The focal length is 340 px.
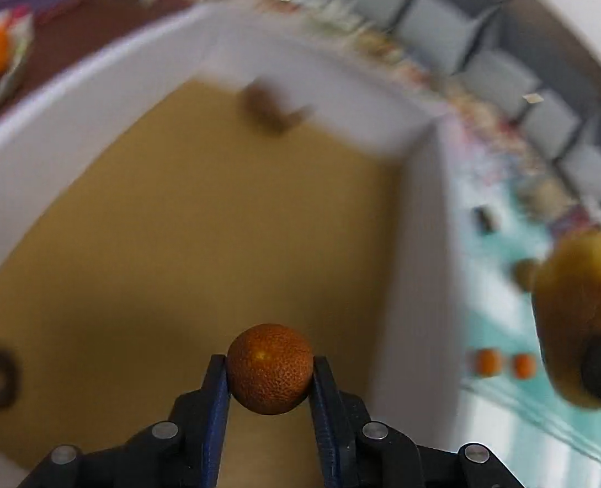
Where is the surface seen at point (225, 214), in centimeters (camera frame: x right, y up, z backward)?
(-6.2, 2.5, -27.9)

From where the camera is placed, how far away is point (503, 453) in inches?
10.15

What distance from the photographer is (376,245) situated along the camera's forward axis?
1.072ft

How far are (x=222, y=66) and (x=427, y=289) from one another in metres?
0.348

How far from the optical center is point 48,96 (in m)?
0.164

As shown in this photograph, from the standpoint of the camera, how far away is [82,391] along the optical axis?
6.52 inches

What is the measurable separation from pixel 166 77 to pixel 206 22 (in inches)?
3.19

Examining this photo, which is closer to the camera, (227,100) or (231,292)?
(231,292)

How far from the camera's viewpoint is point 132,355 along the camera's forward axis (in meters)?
0.192

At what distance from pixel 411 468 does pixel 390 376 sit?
0.175m

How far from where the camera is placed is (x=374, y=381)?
0.243 metres

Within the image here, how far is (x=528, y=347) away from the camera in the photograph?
1.156 feet

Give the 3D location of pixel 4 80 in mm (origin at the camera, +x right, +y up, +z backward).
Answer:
(-422, 263, -315)

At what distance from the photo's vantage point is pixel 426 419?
0.162 m

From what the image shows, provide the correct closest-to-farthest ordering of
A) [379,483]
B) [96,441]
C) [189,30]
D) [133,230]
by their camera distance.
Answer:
[379,483] < [96,441] < [133,230] < [189,30]

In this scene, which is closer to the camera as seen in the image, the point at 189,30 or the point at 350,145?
the point at 189,30

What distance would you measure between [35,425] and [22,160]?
0.562 feet

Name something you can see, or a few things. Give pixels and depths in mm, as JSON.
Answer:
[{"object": "small orange fruit", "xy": [269, 368], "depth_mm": 100}]
